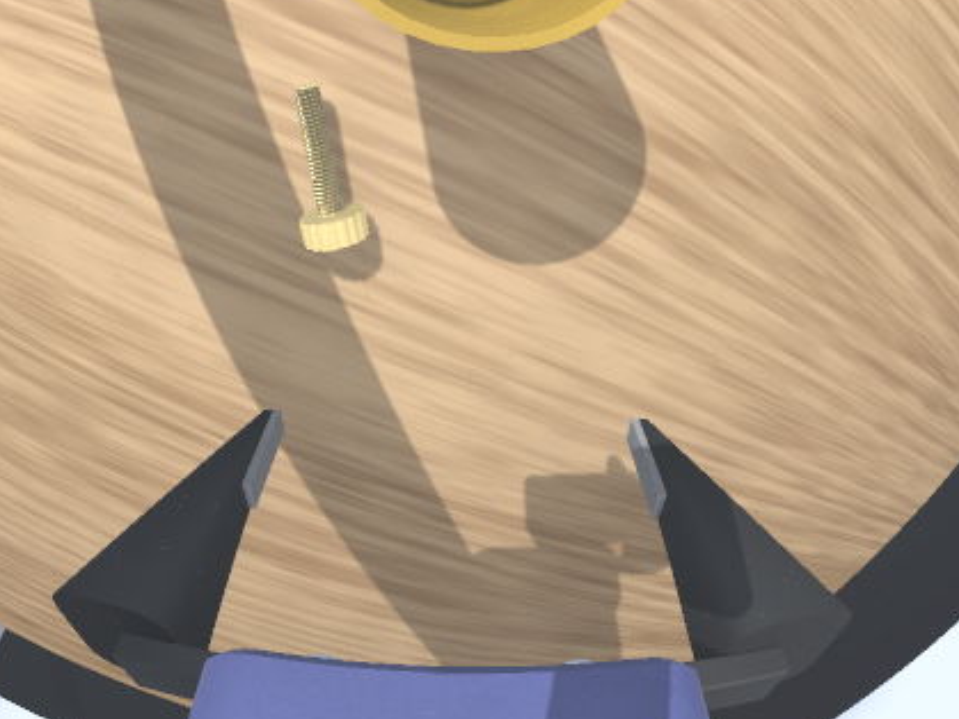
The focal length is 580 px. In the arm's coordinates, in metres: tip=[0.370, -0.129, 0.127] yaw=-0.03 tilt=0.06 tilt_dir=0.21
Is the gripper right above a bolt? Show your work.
Bolt: pixel (330, 216)
Spot straight below the gripper: (445, 271)
Gap right in the picture ≈ -0.041 m
Gap up in the picture ≈ 0.028 m
Picture right, in the arm's axes = (cos(yaw), sin(yaw)) = (cos(-0.03), sin(-0.03)) = (1.000, -0.030)
Picture up, in the arm's axes = (-sin(yaw), cos(yaw)) = (0.030, 1.000)
Move = gap right * picture right + gap up * picture up = -0.041 * (1.000, -0.030) + 0.028 * (0.030, 1.000) = (-0.040, 0.029) m
New position = tip + move = (0.370, -0.129) + (-0.040, 0.029) = (0.330, -0.100) m
Length of the move = sqrt((-0.040)^2 + 0.029^2) = 0.049 m
Lined up (within 0.02 m)? 0.049 >= 0.02, so no
